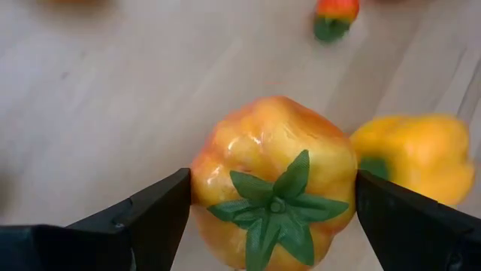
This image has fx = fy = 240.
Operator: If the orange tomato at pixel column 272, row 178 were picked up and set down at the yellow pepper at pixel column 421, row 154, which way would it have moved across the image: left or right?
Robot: Right.
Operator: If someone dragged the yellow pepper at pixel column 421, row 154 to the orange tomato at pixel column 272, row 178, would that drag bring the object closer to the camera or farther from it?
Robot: Closer.
